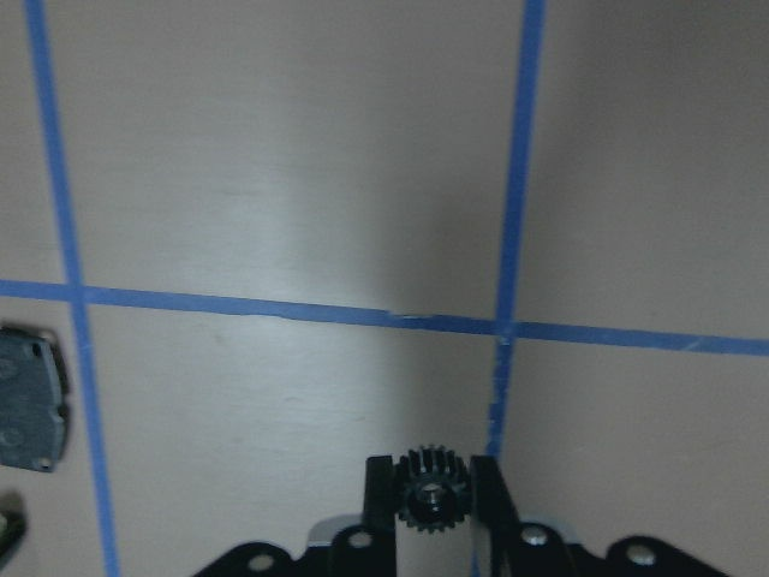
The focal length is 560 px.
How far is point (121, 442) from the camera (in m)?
0.340
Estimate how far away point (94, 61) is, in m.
0.277
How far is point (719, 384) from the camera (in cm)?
31.3
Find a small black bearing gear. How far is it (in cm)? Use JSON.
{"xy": [430, 475], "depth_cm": 14.8}
